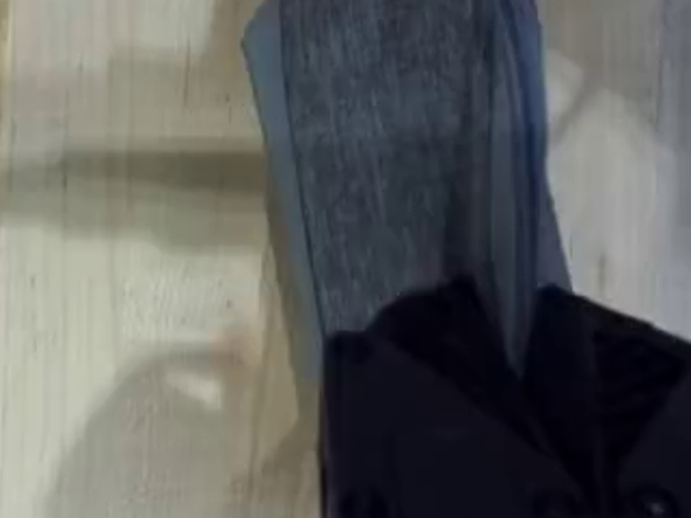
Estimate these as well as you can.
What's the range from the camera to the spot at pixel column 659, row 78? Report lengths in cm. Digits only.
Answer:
28.8
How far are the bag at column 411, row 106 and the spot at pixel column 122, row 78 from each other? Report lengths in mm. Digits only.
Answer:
107
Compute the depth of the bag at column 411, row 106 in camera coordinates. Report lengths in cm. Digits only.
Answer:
21.6
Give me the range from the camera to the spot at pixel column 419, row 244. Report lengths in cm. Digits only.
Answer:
21.5
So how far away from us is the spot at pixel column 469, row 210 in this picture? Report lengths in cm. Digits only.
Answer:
20.6
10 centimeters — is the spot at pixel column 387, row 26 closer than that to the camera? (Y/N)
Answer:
N.
